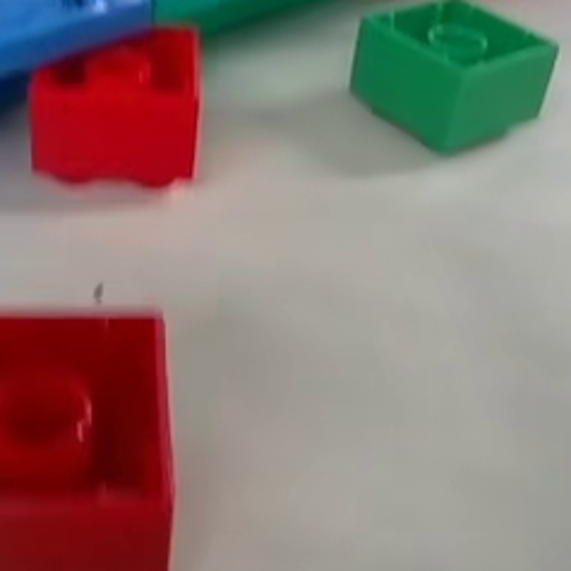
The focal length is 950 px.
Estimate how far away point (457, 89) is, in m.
0.20
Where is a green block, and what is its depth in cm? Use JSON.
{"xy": [454, 75], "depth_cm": 20.5}
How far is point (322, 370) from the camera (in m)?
0.15
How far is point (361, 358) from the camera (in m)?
0.16
